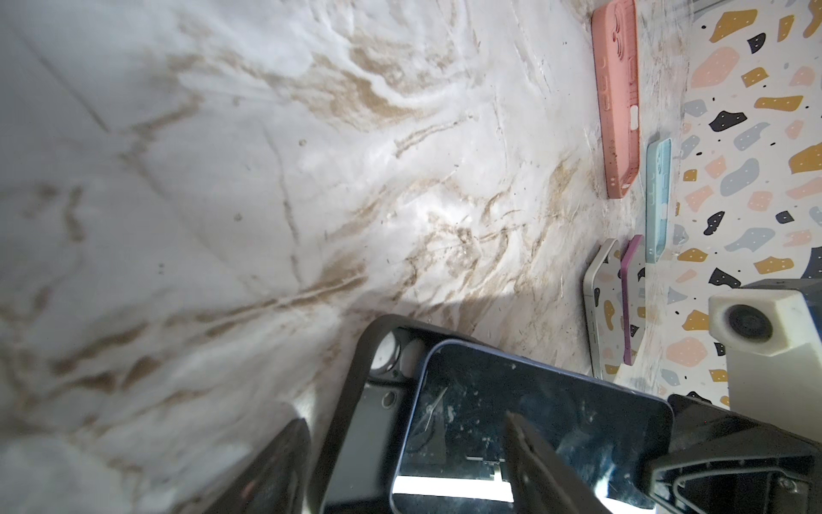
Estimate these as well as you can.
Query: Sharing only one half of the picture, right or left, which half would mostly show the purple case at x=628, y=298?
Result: Right
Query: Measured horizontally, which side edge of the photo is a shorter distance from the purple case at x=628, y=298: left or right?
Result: Right
